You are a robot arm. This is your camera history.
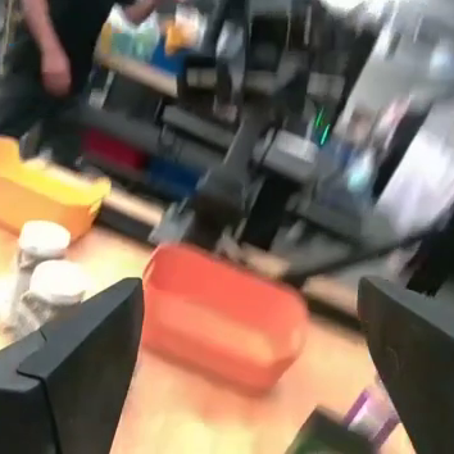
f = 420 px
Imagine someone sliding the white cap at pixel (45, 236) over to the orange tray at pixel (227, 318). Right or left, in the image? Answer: right
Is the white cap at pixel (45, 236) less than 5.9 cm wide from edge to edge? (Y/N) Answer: Y
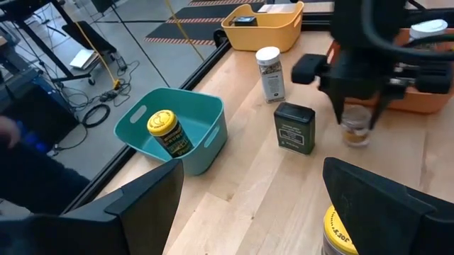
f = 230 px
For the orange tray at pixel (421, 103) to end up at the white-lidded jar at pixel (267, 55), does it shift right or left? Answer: left
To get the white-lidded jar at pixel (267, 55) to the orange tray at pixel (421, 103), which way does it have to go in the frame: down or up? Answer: down
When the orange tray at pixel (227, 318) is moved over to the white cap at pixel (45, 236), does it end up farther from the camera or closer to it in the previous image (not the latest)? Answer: closer
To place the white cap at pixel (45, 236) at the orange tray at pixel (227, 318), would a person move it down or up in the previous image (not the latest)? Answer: down
